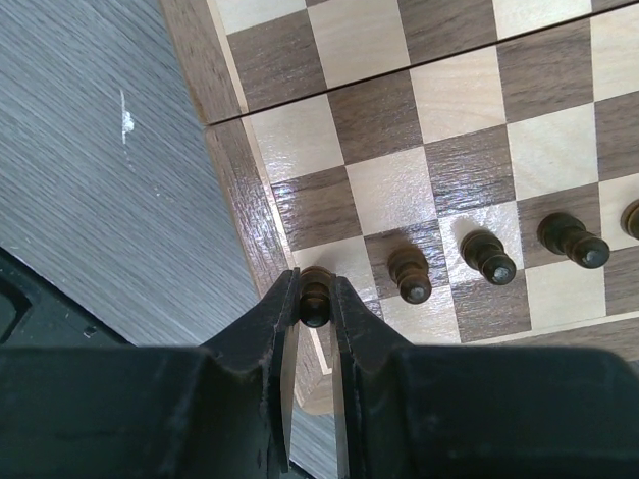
* **the point at 396,107 depth (from camera):** 146 millimetres
* **proximity winner the point at 54,241 vs the point at 601,261:** The point at 601,261
* **camera range to the point at 280,148:** 154 millimetres
* **larger camera distance the point at 154,202 or the point at 456,207:** The point at 154,202
* **the point at 322,106 depth (from camera):** 147 millimetres
* **the point at 601,261 distance from the point at 280,148:** 119 millimetres
